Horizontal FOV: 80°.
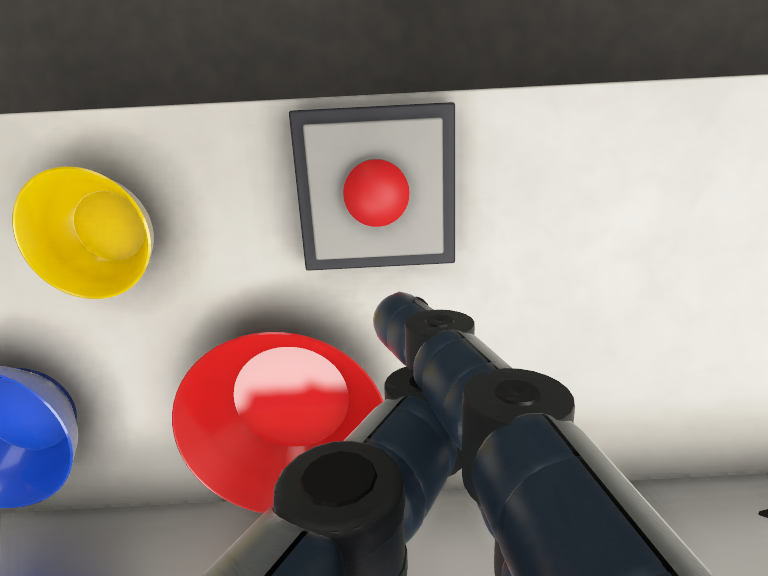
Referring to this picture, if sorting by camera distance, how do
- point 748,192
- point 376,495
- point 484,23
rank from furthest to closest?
1. point 484,23
2. point 748,192
3. point 376,495

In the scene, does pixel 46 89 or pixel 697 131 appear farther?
pixel 46 89

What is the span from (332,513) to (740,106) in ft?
1.468

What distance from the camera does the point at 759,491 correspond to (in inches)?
17.77

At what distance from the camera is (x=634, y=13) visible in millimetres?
977

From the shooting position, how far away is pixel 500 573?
0.279 feet

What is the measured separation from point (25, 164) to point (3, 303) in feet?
0.417

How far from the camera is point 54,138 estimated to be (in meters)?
0.360

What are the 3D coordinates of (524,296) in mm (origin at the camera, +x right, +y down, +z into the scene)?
(125, 8, 408)

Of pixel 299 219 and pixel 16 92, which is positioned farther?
pixel 16 92

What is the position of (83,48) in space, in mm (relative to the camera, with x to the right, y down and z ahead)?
(-641, -511, 980)

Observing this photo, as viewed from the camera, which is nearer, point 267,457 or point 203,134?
point 203,134

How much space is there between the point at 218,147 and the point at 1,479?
370 mm

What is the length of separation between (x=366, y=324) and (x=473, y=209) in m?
0.137

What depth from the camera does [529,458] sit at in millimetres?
61

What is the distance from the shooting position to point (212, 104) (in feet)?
1.162

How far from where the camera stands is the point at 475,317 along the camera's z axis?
1.358 ft

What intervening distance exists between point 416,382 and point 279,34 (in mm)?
1067

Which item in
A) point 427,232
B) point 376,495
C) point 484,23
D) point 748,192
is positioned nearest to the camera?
point 376,495

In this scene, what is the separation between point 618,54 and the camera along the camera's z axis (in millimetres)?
1001

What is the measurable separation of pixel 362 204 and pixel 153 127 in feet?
0.591

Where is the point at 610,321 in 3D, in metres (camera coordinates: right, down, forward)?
(0.206, 0.030, 0.418)

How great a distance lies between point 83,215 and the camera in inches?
14.70
